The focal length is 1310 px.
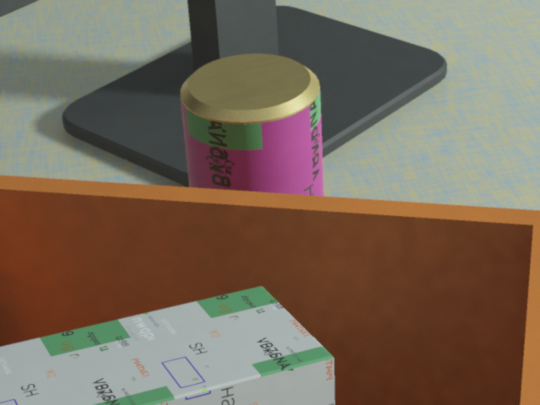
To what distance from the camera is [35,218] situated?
0.556m

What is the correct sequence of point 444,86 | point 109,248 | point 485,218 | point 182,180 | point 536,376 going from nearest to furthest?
point 536,376 → point 485,218 → point 109,248 → point 182,180 → point 444,86

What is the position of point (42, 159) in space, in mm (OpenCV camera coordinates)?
(-141, -27, 812)

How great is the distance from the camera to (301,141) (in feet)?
1.999

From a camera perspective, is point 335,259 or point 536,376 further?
point 335,259

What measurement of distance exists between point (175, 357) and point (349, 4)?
22.73 inches

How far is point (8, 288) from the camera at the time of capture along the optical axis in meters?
0.580

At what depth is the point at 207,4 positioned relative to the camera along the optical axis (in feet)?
2.674

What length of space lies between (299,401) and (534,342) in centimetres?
8.3

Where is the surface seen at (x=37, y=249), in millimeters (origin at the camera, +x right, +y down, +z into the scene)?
(-100, 20, 565)

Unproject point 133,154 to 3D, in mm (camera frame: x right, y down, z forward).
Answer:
(-82, -29, 794)

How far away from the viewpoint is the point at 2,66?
92.6 cm

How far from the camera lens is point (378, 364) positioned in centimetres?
56.0

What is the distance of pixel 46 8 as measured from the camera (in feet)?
3.307

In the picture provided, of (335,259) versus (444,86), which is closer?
(335,259)

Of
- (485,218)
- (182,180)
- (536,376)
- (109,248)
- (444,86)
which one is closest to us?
(536,376)

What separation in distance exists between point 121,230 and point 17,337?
8.5 cm

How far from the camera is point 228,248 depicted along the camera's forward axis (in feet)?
1.783

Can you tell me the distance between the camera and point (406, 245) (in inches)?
20.64

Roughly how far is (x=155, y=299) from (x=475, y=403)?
14.4 cm

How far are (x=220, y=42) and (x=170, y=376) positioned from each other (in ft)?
1.372
